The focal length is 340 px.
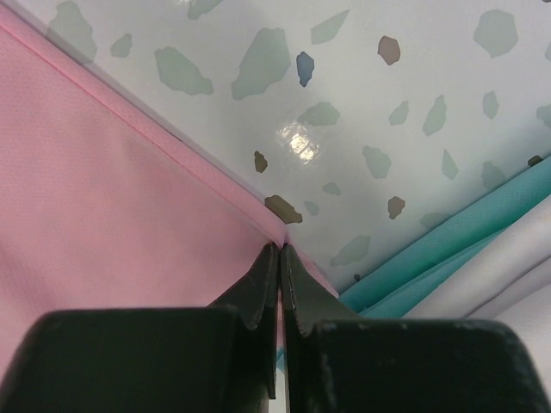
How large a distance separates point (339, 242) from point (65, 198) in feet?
0.37

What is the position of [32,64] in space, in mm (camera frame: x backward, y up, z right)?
(-105, 46, -78)

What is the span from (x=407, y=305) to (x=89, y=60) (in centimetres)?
14.9

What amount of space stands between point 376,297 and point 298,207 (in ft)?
0.20

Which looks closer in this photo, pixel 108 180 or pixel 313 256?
pixel 108 180

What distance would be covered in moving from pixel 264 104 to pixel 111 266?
3.63 inches

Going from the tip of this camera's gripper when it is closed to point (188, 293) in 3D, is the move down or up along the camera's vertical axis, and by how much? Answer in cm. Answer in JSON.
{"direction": "down", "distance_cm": 1.9}

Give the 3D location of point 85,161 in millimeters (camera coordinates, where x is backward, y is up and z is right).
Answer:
(-121, 18, -71)

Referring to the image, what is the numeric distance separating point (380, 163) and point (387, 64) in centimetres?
3.8

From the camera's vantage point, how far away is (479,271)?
5.12 inches

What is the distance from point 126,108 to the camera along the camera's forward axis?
4.50 inches

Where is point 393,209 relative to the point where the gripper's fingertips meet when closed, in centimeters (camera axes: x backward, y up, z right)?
(-0.4, 1.9, 5.2)

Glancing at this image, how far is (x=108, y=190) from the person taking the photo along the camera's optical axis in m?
0.13

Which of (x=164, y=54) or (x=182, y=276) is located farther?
(x=182, y=276)

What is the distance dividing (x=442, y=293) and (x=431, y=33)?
0.10 m

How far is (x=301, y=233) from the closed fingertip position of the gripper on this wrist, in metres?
0.01

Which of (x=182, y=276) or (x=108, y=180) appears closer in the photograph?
(x=108, y=180)

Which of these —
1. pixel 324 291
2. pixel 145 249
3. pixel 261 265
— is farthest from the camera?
pixel 145 249

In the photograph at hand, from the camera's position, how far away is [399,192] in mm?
150

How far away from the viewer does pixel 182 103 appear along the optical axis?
0.12m

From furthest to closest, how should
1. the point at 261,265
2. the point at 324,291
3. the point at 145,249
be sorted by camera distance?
the point at 145,249 > the point at 261,265 > the point at 324,291

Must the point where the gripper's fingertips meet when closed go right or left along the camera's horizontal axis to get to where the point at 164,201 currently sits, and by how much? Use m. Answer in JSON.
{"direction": "left", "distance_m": 0.045}

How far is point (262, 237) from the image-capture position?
14.6cm

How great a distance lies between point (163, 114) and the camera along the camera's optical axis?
4.65 inches

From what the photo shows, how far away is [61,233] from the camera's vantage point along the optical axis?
0.13 metres

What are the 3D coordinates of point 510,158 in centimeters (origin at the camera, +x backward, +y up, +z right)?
(-15.3, 2.4, 10.4)

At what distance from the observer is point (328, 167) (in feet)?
0.46
